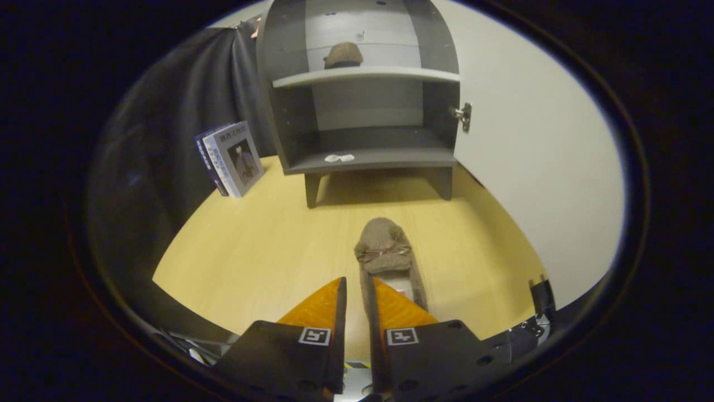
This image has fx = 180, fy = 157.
Which of the two, the small white scrap at (343, 158) or the metal hinge at (464, 116), is further from the camera? Tell me briefly.
the small white scrap
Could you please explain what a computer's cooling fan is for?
A cooling fan moves air through the computer to carry heat away from its components.
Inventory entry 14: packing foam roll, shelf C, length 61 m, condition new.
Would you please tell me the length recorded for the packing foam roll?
The recorded length of the packing foam roll is 61 m.
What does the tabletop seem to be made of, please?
The tabletop seems to be made of pale wood or a wood-effect laminate.
Quick check: how far is the pale wooden tabletop at (251, 251) from the metal hinge at (464, 116) (centimetres)? Tell me briefly.
Close to 50.7 centimetres.
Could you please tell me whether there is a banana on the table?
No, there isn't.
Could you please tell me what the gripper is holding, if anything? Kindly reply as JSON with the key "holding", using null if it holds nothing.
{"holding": null}
Camera distance of the grey shoe cabinet at (363, 112) (centimetres)? Tell me briefly.
Estimated at 55.5 centimetres.
